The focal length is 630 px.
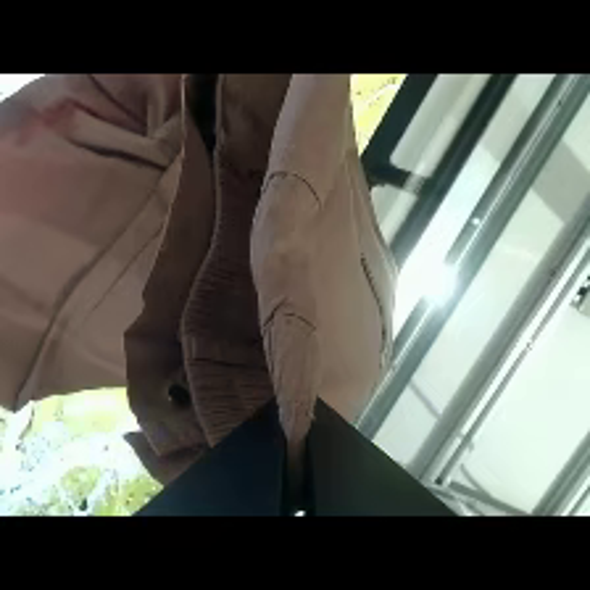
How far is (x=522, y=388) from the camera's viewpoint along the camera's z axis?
454mm

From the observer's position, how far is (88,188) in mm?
352

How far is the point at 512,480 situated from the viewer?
0.477m

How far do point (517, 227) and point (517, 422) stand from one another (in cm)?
14.6

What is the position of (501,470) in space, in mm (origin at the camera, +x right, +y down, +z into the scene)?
(169, 123, 473)

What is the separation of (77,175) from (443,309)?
9.71 inches

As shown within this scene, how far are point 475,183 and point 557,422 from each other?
19.5 centimetres

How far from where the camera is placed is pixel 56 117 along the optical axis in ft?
1.119

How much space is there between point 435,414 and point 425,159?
0.181 metres

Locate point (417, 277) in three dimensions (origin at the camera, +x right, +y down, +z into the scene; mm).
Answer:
(93, -18, 414)

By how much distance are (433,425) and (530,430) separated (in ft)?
0.250

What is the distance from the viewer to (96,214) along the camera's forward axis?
1.172ft

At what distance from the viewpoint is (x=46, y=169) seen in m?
0.345

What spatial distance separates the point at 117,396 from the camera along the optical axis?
39.8cm

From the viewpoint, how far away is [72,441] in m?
0.405

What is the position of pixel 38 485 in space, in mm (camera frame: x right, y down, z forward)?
(-154, 117, 410)

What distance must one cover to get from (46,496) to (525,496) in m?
0.349

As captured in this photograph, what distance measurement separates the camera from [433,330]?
16.90 inches
